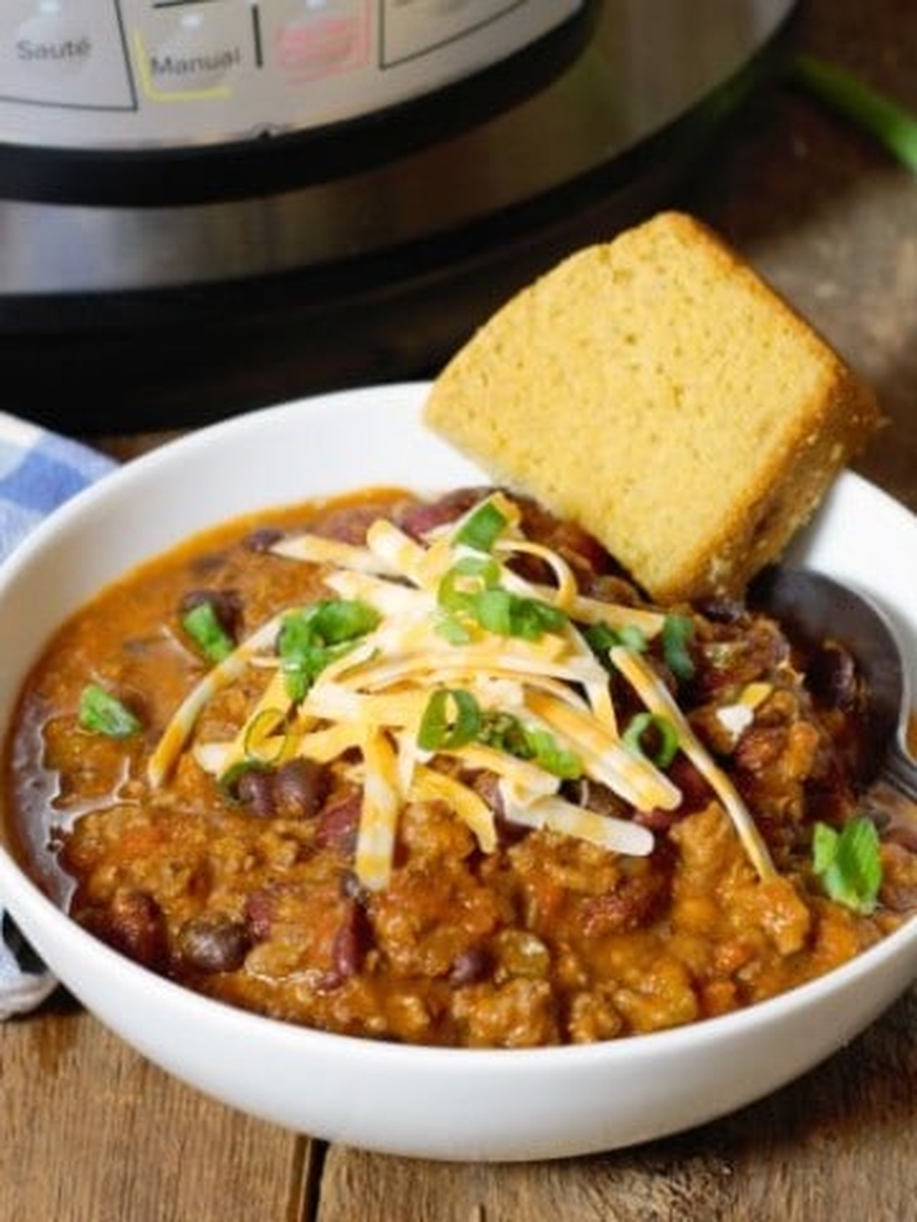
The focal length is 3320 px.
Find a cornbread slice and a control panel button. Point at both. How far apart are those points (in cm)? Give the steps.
Cornbread slice: at (661, 406), depth ≈ 59.0 cm
Control panel button: at (192, 54), depth ≈ 60.0 cm
Offset across the image ≈ 10.6 cm
Depth offset = 60.0 - 59.0 = 1.0 cm
Total distance = √(offset across the image² + depth offset²) = √(10.6² + 1.0²) = 10.6 cm
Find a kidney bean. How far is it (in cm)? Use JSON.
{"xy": [436, 510], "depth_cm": 57.4}
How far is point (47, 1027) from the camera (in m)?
0.562
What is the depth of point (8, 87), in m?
0.602
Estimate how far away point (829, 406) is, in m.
0.577
